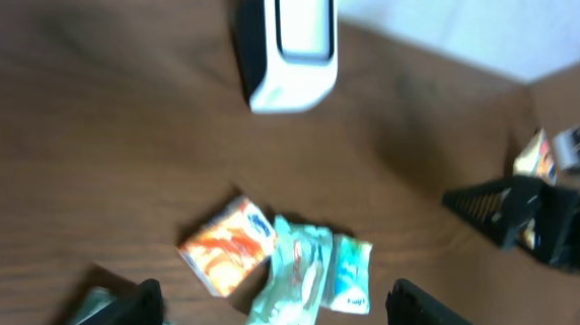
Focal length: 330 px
Distance the end effector must still advance to come level with the packet at pixel (281, 323)?
1. 0.13 m
2. 0.57 m
3. 0.35 m
4. 0.21 m
Answer: 1. 0.13 m
how far left right up down to get on the packet at pixel (281, 323)
1. 0.01 m right / 0.16 m down
2. 0.01 m right / 0.16 m up
Answer: 1. 0.01 m right / 0.16 m down
